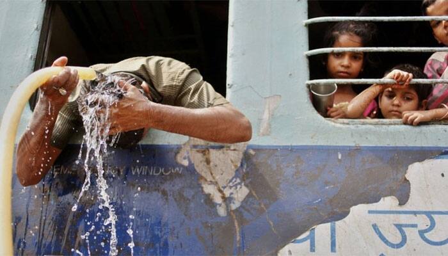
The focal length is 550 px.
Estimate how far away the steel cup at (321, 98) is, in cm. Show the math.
Edge pixels: (324, 83), (324, 117)
Real size ≈ 14.2 cm
Size in pixels = 117 − 83 = 34 px
Distance = focal length × real size / size in pixels = 550 × 14.2 / 34 = 229.7 cm
